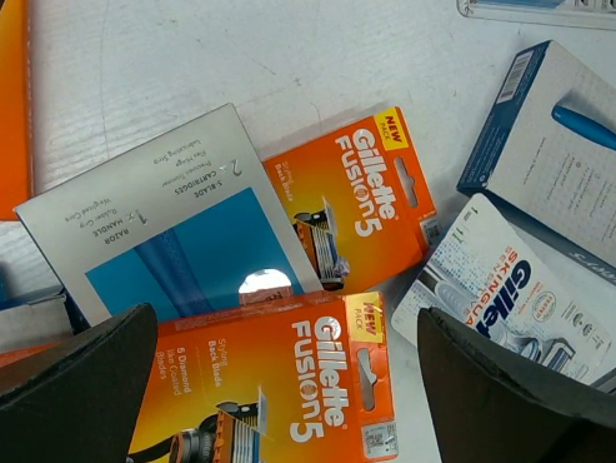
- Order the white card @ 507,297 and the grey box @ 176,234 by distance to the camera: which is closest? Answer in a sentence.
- That's the grey box.
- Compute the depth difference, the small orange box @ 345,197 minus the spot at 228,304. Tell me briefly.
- By about 55 millimeters.
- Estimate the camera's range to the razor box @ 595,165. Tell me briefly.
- Estimated at 349 millimeters.
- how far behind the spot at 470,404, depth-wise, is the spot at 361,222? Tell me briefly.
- By about 207 millimeters.
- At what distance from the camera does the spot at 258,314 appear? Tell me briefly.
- Around 234 millimeters.
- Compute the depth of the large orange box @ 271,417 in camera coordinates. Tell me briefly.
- Estimated at 236 millimeters.
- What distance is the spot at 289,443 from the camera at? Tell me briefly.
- Around 240 millimeters.
